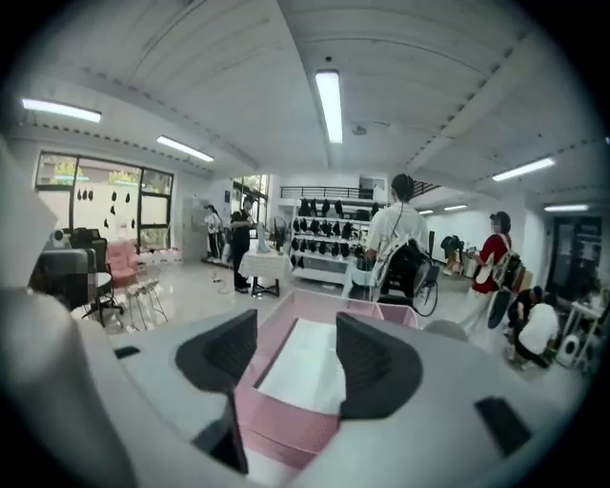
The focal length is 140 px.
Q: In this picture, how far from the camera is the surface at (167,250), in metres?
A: 2.961 metres
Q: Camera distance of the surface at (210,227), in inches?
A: 154.0 inches
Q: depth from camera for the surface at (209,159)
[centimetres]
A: 239.7 centimetres
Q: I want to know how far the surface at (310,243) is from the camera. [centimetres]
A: 294.2 centimetres
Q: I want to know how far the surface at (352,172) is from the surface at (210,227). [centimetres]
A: 416.8 centimetres
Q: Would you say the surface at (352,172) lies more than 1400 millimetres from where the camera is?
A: Yes
